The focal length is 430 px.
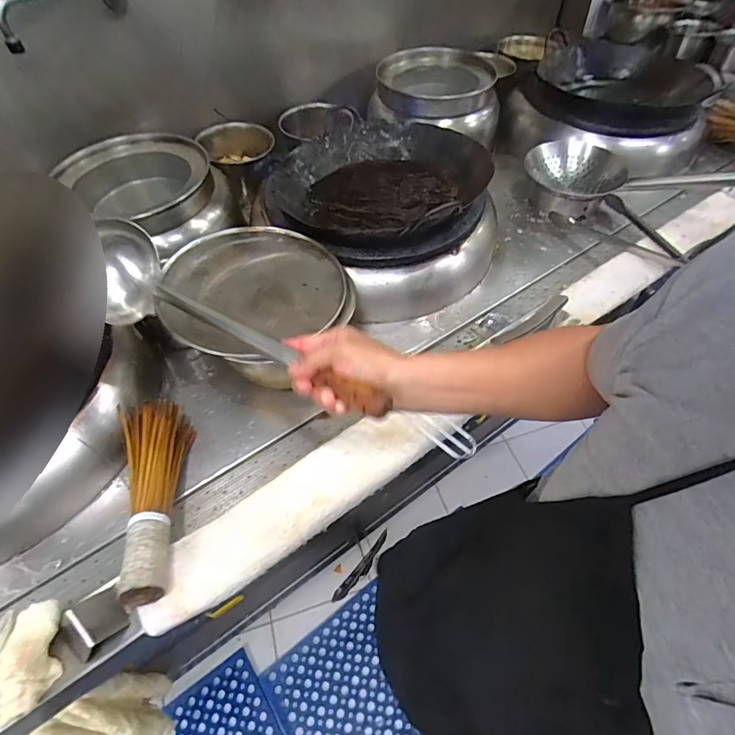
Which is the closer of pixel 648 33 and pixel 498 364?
pixel 498 364

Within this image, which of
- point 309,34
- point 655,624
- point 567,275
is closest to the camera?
point 655,624

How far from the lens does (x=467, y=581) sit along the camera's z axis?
0.45 meters

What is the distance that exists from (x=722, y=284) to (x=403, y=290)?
62.6cm

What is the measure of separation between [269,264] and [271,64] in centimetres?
101.2

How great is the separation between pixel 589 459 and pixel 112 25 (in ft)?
4.00

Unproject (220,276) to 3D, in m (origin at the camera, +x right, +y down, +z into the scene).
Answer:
(-0.257, -0.159, 0.742)

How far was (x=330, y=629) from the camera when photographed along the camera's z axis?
119.5 cm

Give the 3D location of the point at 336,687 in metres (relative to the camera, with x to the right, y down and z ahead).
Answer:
(-0.081, 0.838, 1.117)

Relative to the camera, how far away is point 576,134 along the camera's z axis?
107.5 cm

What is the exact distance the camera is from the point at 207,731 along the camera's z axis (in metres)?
1.07

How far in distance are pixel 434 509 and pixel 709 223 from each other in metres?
1.04

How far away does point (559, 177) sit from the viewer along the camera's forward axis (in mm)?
1057

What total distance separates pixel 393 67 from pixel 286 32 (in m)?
0.34

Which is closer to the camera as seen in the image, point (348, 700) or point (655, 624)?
point (655, 624)

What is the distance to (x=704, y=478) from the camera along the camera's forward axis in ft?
0.61

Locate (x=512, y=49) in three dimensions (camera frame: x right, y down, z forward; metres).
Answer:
(0.461, -1.010, 1.352)

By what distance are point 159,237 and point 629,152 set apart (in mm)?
1131

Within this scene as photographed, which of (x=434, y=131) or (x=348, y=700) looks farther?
(x=348, y=700)

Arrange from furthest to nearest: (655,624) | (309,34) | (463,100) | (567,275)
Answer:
(309,34) → (463,100) → (567,275) → (655,624)

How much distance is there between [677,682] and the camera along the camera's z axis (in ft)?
0.60

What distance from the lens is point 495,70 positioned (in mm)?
1245

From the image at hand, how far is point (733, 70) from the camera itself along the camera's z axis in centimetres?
118.6
